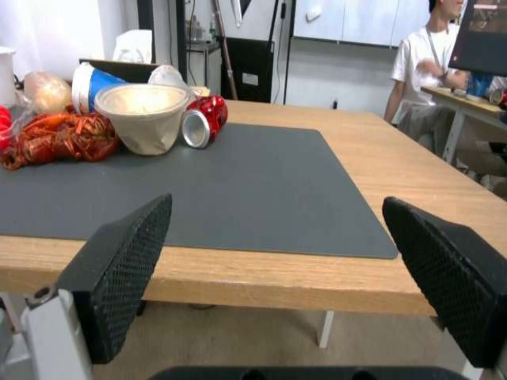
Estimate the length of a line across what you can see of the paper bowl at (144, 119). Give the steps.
Real size ≈ 11.0 cm
Edge pixels: (104, 116), (180, 122)
Apparent size = sqrt((180 - 104)^2 + (122 - 116)^2) = 76 px
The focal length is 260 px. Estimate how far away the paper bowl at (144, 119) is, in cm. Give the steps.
Depth = focal length * real size / apparent size = 260 * 11.0 / 76 = 37.6 cm
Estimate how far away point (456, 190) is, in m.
0.397
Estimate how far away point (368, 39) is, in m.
2.396
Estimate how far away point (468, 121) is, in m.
1.228
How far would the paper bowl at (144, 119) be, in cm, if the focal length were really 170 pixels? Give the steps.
Depth = focal length * real size / apparent size = 170 * 11.0 / 76 = 24.6 cm
